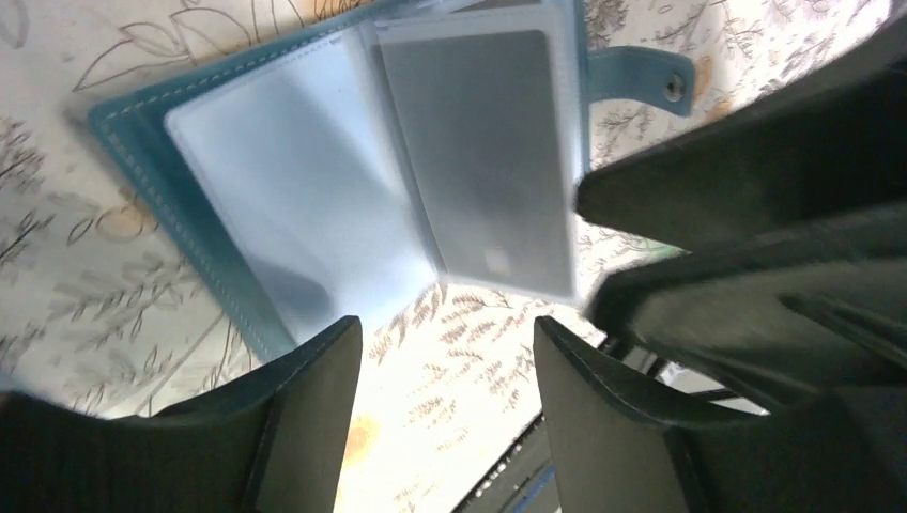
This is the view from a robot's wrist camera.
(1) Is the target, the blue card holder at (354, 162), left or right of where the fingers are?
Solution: Left
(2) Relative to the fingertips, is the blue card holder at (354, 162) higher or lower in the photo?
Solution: Higher
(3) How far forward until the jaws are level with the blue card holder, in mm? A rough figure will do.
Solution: 38 millimeters
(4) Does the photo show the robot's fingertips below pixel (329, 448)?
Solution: No
